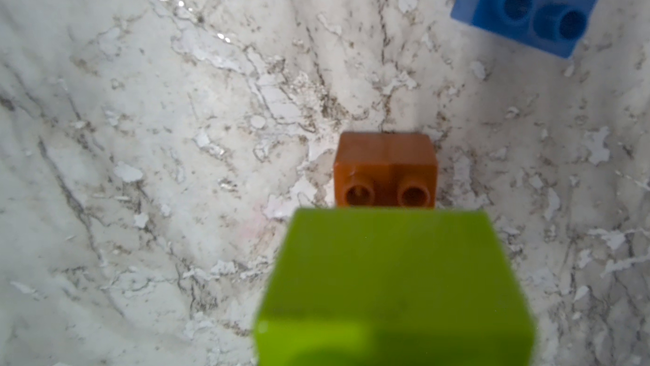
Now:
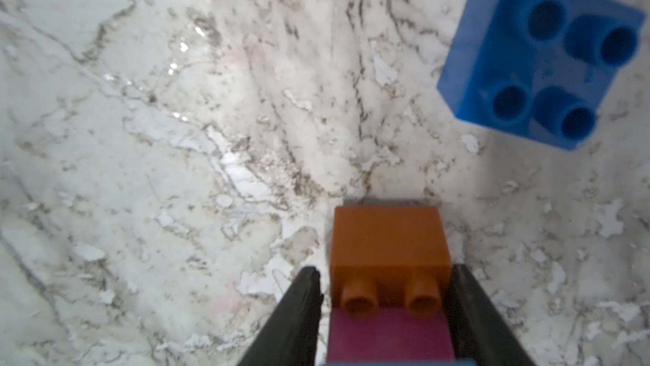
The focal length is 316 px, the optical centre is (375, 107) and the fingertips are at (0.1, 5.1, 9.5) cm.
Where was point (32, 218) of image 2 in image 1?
[78, 136]
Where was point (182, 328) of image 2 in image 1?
[209, 254]
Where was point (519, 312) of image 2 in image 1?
[519, 239]
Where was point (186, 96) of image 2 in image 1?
[230, 18]
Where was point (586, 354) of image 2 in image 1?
[578, 283]
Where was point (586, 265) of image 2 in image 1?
[577, 191]
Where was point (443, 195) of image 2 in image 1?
[453, 120]
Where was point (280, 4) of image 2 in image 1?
out of view
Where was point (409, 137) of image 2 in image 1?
[425, 62]
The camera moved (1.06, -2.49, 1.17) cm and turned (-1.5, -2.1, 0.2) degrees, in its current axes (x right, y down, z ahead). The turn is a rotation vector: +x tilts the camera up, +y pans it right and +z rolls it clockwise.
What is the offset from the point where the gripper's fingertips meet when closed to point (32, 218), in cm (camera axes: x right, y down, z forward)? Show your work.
Same point in image 1: (78, 136)
Lens distortion: small
Corrected for the turn = (78, 136) rotated by (1.5, 2.1, -0.2) degrees = (100, 128)
Disparity in y = 128 − 218 = -90 px
Pixels from centre = 128 − 107 = 21 px
Depth = (focal length × move down − pixels from centre × move ahead) ÷ disparity = (316 × (-2.49) − 21 × 1.17) ÷ (-90) = (-786.84 − 24.57) ÷ (-90) = -811.41 ÷ (-90) = 9.0 cm
Right of the camera ≈ -9.9 cm
Down from the camera ≈ 2.9 cm
From the fingertips = (right, down, depth) − fingertips = (-9.9, 2.9, 9.0) − (0.1, 5.1, 9.5) = (-10.0, -2.2, -0.5) cm
Between the fingers? no
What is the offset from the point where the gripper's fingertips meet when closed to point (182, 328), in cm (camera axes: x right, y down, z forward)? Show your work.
Same point in image 1: (209, 254)
Lens distortion: small
Corrected for the turn = (209, 254) rotated by (1.5, 2.1, -0.2) degrees = (226, 242)
Disparity in y = 242 − 328 = -86 px
Pixels from centre = 242 − 107 = 135 px
Depth = (focal length × move down − pixels from centre × move ahead) ÷ disparity = (316 × (-2.49) − 135 × 1.17) ÷ (-86) = (-786.84 − 157.95) ÷ (-86) = -944.79 ÷ (-86) = 11.0 cm
Right of the camera ≈ -6.8 cm
Down from the camera ≈ 7.2 cm
From the fingertips = (right, down, depth) − fingertips = (-6.8, 7.2, 11.0) − (0.1, 5.1, 9.5) = (-6.9, 2.1, 1.5) cm
Between the fingers? no
